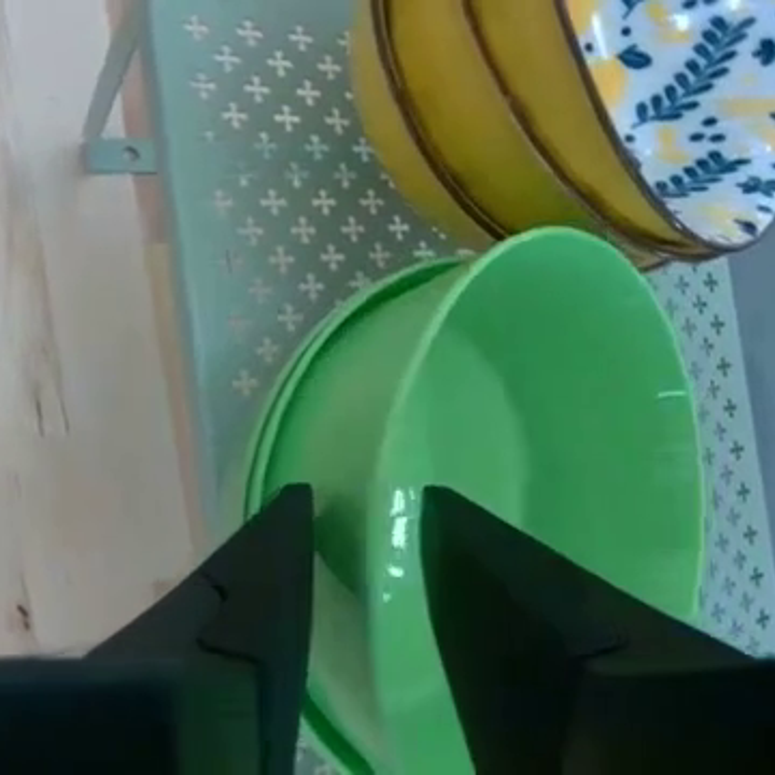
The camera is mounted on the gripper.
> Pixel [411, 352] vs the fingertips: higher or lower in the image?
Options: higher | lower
higher
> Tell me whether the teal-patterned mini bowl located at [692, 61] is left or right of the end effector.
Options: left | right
right
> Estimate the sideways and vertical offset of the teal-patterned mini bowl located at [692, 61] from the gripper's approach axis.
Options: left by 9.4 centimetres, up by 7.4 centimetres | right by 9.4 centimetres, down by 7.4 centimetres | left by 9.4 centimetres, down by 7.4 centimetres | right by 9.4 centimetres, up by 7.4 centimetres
right by 9.4 centimetres, up by 7.4 centimetres
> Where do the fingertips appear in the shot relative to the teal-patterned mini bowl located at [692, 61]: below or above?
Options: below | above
below
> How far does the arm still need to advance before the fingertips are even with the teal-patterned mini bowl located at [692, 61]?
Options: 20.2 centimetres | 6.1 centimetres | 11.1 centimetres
11.1 centimetres
